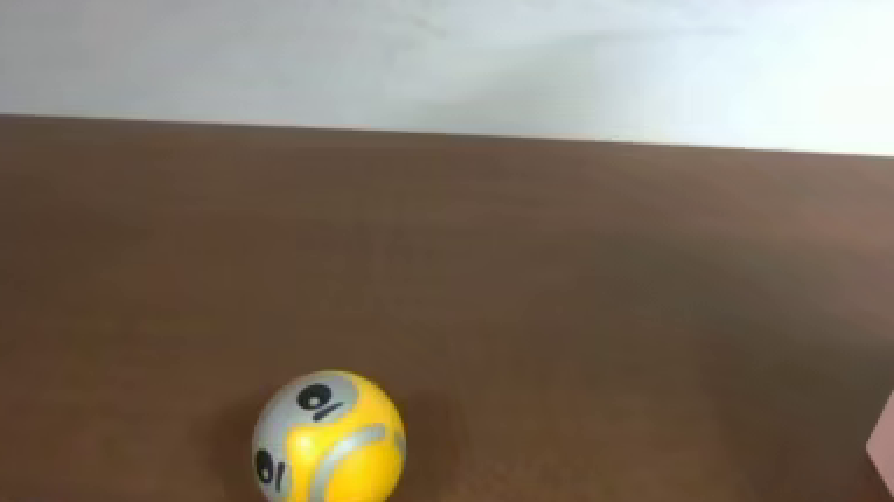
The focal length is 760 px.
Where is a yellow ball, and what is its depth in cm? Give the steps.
Location: (330, 433)
Edges: (253, 449), (404, 449)
Apparent size = 404 − 253 = 151 px
Actual size ≈ 5.7 cm
Distance = focal length × actual size ÷ apparent size = 760 × 5.7 ÷ 151 = 28.7 cm
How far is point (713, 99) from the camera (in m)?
0.59
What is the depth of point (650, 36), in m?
0.57
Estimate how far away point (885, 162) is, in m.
0.60
